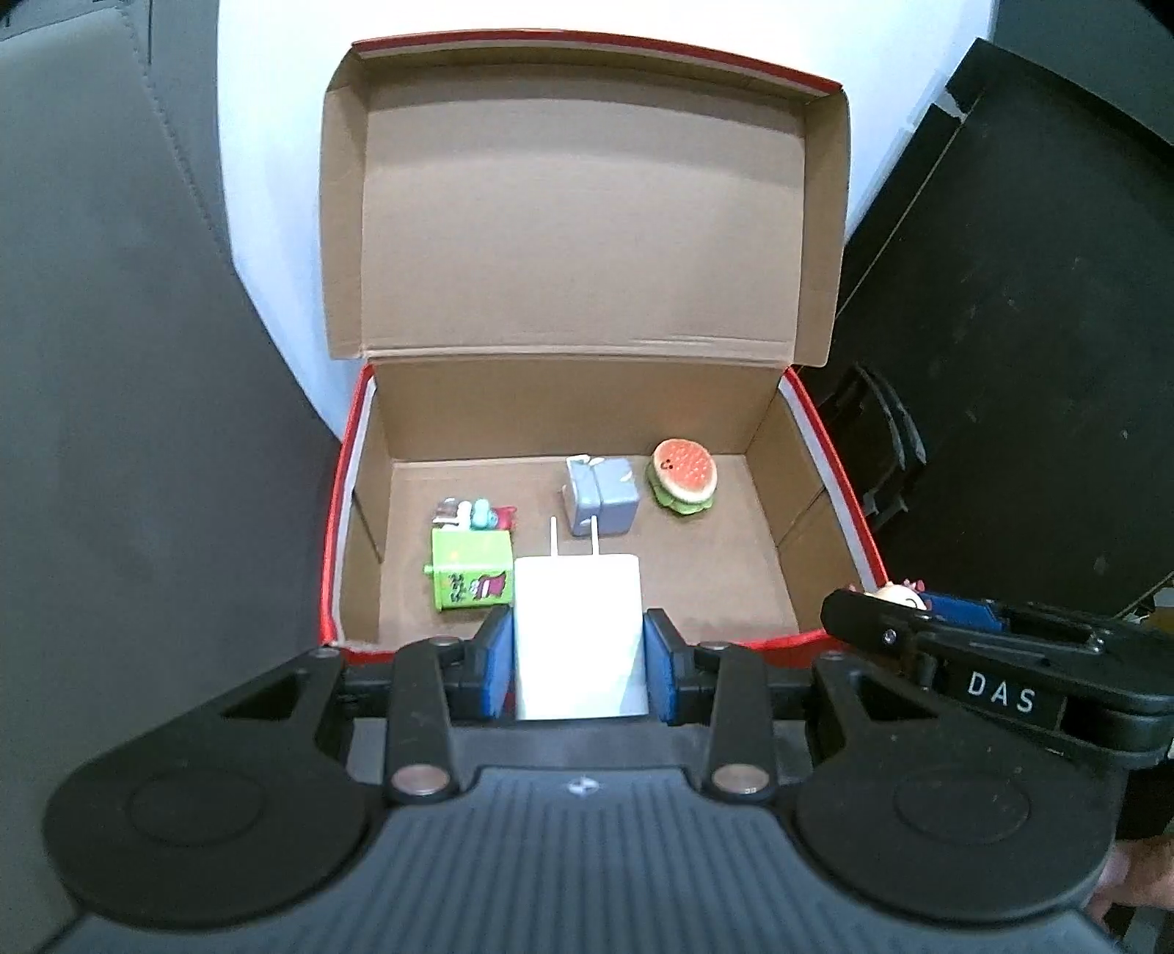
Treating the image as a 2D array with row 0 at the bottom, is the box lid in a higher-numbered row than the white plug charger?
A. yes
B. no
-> A
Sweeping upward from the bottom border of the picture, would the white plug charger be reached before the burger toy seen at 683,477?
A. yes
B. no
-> A
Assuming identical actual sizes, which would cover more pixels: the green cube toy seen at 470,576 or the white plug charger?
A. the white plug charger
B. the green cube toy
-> A
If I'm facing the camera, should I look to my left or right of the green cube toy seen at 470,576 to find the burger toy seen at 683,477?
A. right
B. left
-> B
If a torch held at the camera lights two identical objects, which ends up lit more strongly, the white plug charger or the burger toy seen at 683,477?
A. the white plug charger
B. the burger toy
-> A
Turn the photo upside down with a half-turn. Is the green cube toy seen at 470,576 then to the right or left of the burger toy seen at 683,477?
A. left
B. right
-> B
